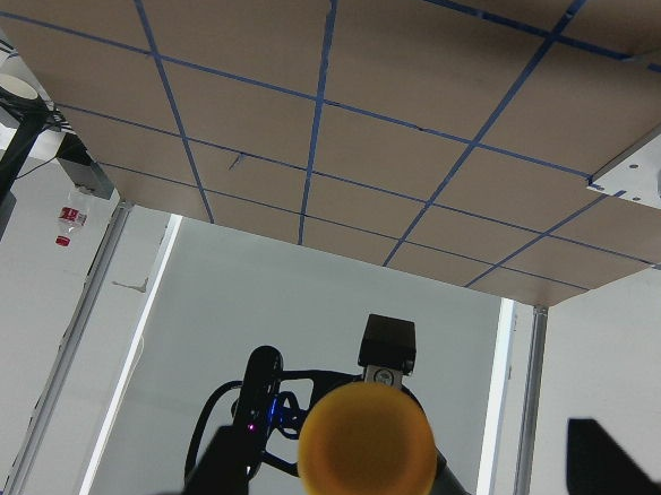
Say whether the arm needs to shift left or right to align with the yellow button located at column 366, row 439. left
